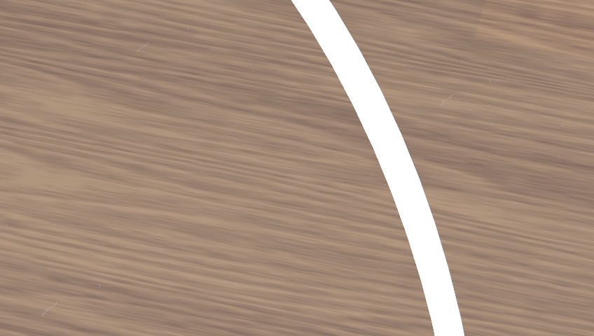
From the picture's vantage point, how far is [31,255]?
6.051 ft

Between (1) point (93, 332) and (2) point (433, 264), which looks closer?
(2) point (433, 264)

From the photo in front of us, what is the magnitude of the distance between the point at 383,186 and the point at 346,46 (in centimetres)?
137.5

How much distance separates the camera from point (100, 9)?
203.7 centimetres

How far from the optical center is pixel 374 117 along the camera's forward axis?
0.52m

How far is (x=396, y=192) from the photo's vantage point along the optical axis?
0.53 m

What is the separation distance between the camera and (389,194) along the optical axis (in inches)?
74.14

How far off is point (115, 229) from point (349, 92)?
1362 millimetres

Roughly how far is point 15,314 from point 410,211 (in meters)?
1.32

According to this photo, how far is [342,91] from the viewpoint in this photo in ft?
6.44

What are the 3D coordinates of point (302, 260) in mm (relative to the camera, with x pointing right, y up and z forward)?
(6, -99, 1837)

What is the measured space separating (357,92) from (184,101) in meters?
1.45

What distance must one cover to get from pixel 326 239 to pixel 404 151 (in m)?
1.33

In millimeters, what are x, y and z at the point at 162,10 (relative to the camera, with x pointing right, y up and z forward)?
(-160, 188, 2035)

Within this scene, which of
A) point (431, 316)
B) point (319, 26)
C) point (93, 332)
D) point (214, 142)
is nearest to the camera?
point (319, 26)

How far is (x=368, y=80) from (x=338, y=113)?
4.687ft

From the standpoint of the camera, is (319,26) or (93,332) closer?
(319,26)

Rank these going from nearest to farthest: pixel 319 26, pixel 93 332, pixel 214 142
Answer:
1. pixel 319 26
2. pixel 93 332
3. pixel 214 142

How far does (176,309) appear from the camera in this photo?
180.5cm

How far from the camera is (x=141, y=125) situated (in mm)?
1940

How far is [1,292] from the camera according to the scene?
181.9 centimetres

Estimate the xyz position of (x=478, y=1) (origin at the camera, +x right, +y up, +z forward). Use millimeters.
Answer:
(216, 199, 2037)
